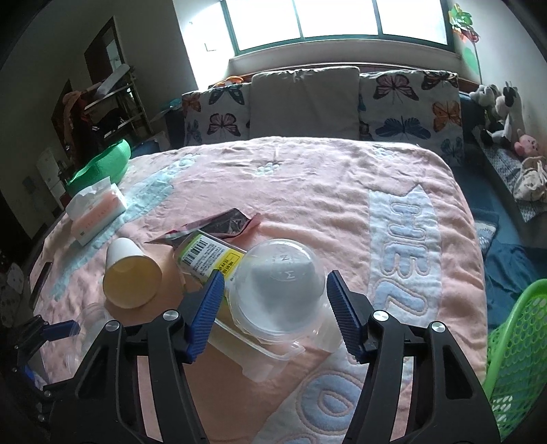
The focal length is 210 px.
distance from camera to the surface at (433, 278), in inches? Digits only. 6.3
distance from camera to the surface at (422, 81), in inches? Digits only. 24.6
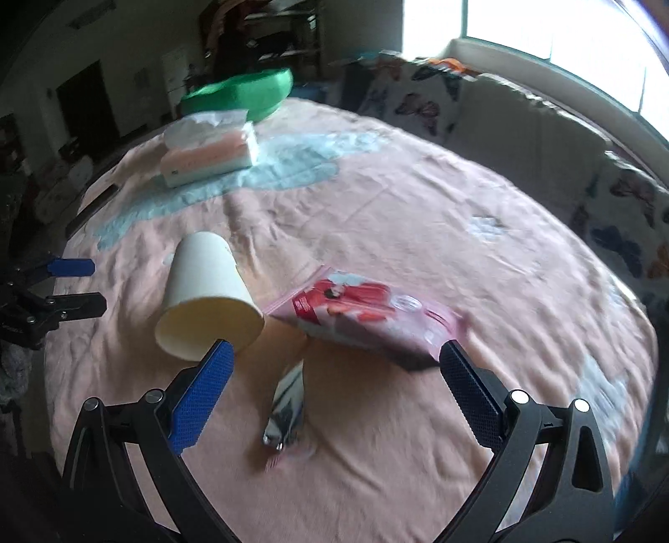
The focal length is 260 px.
distance from camera to the surface at (438, 159), in inches? Digits only. 13.9
distance from camera to the surface at (306, 52), in inches? Digits only. 56.8
